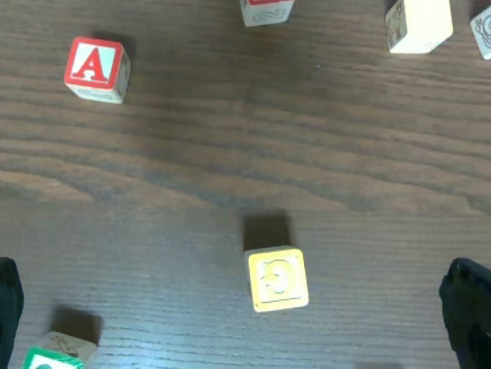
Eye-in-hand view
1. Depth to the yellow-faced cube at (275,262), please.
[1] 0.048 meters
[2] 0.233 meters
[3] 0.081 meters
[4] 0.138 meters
2
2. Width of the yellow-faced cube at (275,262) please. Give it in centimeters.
3.0 centimeters
